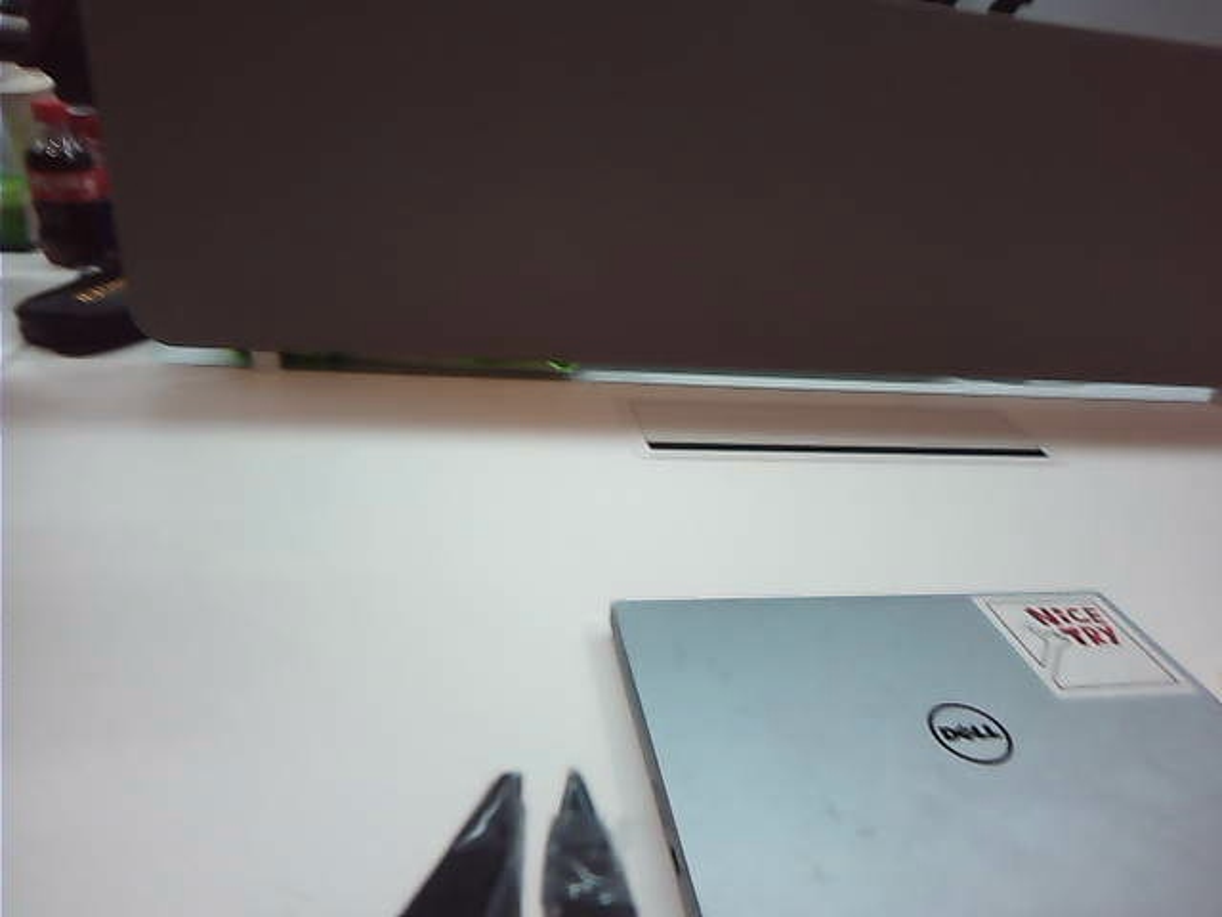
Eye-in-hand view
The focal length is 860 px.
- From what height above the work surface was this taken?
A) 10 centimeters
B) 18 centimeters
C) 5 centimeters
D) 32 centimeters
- D)
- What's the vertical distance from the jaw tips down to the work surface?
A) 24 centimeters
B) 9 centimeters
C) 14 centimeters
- A)
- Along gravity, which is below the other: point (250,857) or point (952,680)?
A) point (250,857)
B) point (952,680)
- A)
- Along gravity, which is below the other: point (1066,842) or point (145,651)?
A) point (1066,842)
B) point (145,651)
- B)
